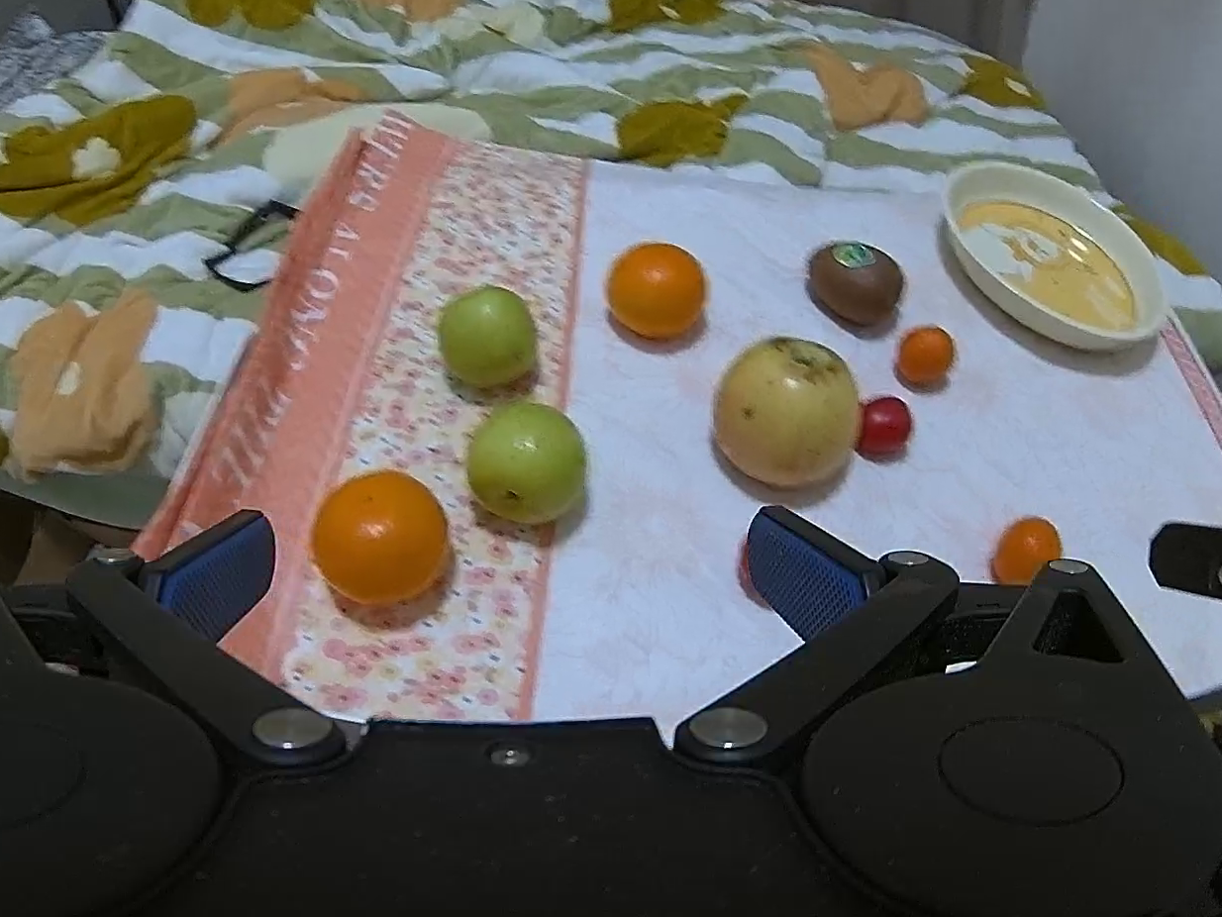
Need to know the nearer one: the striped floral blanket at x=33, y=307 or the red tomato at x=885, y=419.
the red tomato
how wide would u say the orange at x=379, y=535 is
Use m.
Approximately 0.056 meters.
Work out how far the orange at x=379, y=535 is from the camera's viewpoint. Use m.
Its depth is about 0.286 meters.
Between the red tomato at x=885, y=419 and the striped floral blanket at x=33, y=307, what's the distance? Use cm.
Around 86.2 centimeters.
